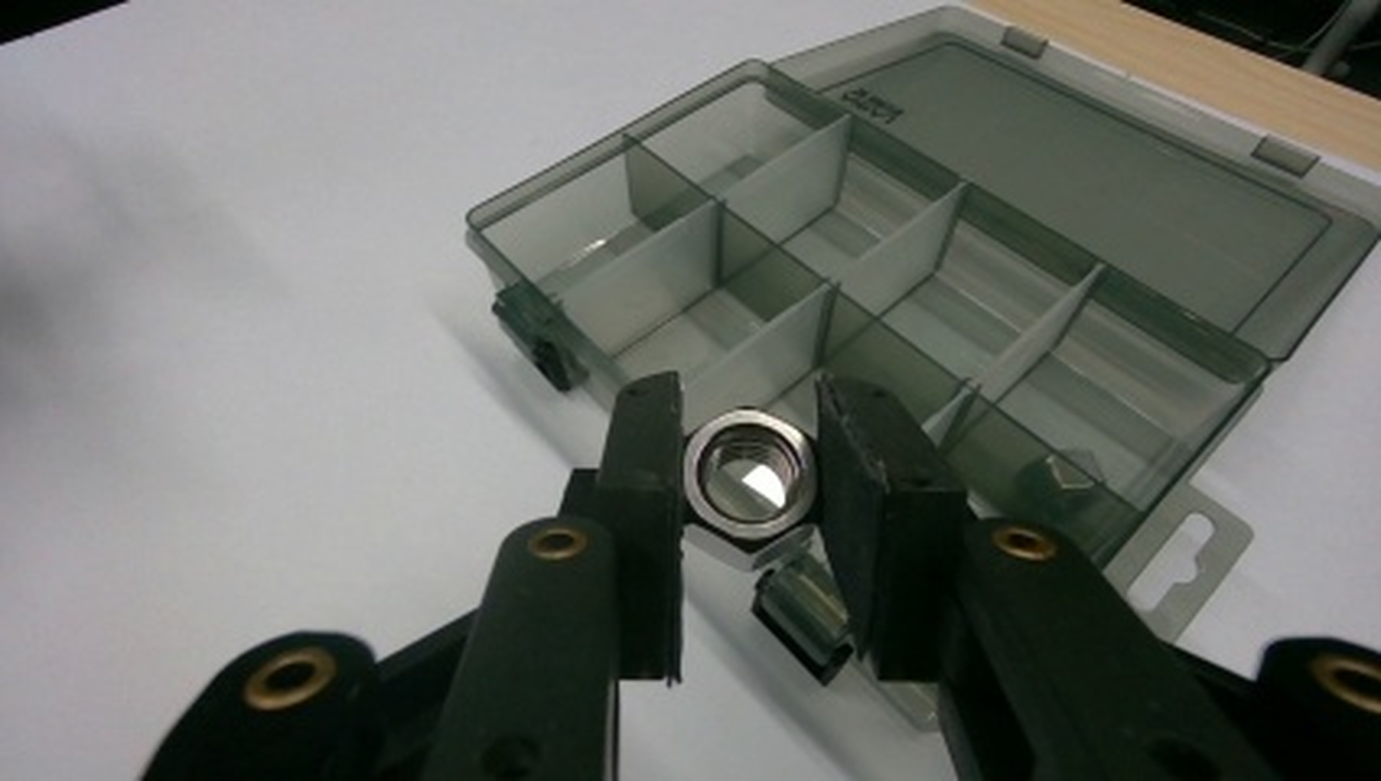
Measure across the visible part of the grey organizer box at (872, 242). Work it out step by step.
True span: about 20.3 cm
Edge pixels: (615, 137), (1251, 396)
Span in the image = sqrt((1251 - 615)^2 + (396 - 137)^2) = 687 px
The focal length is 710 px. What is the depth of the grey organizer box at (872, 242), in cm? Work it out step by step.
Distance from the camera = focal length * true span / span in the image = 710 * 20.3 / 687 = 21.0 cm
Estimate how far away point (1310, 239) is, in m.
0.26
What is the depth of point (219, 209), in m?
0.29
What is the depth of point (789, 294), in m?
0.22
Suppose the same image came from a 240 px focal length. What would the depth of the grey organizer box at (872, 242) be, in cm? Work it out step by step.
Distance from the camera = focal length * true span / span in the image = 240 * 20.3 / 687 = 7.1 cm
